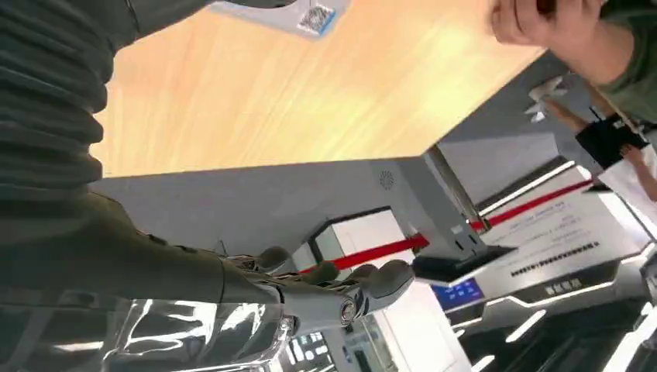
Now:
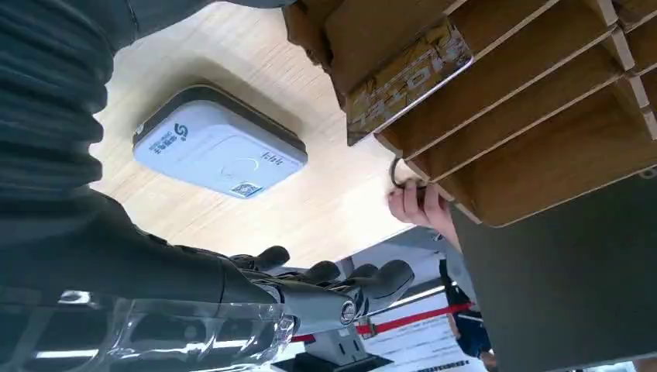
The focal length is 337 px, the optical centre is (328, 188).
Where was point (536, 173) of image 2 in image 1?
out of view
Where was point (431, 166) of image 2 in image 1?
out of view
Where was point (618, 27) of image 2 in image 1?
out of view
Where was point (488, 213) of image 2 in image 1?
out of view
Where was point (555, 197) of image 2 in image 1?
out of view
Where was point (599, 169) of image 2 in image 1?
out of view
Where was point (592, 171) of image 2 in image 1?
out of view
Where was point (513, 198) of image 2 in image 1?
out of view
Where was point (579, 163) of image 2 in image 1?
out of view
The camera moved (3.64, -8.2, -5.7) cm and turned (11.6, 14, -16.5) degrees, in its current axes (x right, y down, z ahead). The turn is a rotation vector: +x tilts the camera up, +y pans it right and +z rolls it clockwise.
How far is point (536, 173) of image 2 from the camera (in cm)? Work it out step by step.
In image 1: out of view, so can't triangulate
Estimated depth ≈ 20.9 cm
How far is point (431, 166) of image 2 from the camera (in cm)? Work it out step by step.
In image 1: out of view, so can't triangulate
Estimated depth ≈ 20.1 cm
